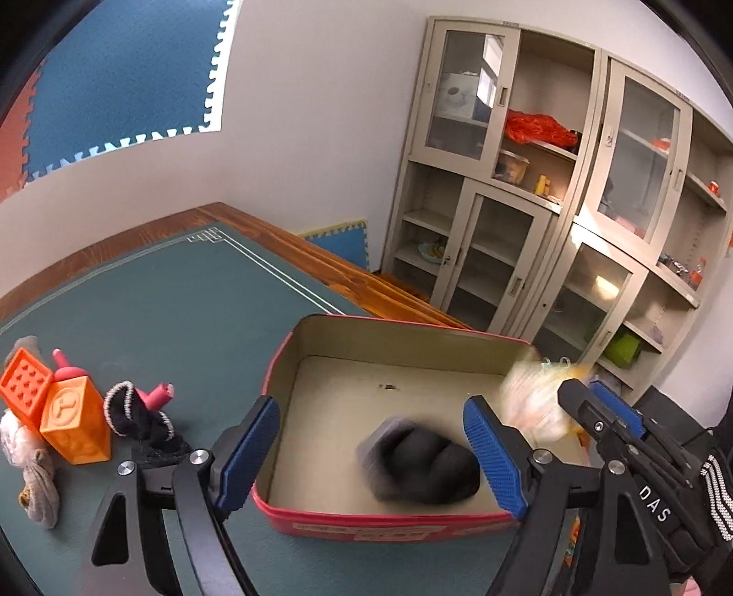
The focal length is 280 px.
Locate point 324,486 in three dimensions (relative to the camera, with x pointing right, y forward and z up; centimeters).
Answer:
(-3.3, 18.2, -12.2)

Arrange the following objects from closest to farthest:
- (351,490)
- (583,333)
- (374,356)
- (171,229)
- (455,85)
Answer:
(351,490)
(374,356)
(171,229)
(455,85)
(583,333)

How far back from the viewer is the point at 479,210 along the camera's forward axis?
1.182 meters

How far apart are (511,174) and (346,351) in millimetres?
1347

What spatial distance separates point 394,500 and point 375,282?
1.071 ft

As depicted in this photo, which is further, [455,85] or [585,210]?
[455,85]

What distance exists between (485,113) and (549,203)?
52.4 cm

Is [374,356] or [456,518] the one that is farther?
[374,356]

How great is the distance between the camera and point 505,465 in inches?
2.78

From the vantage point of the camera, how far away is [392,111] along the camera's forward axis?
3.377ft

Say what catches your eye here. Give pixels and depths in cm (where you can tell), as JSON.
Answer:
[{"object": "packet", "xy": [532, 403]}, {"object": "blurred black sock", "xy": [421, 466]}, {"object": "red tin", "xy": [412, 326], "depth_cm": 27.1}]

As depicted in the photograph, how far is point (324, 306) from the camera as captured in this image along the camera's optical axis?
1.189 feet

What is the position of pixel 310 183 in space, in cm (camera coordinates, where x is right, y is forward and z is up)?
(-22.0, 94.5, 51.3)

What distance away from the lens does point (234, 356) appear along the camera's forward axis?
268mm

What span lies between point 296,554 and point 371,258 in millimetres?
1487

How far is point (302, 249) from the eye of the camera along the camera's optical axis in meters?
0.498

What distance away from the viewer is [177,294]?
0.332 m

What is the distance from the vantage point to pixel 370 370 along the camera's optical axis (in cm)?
28.4
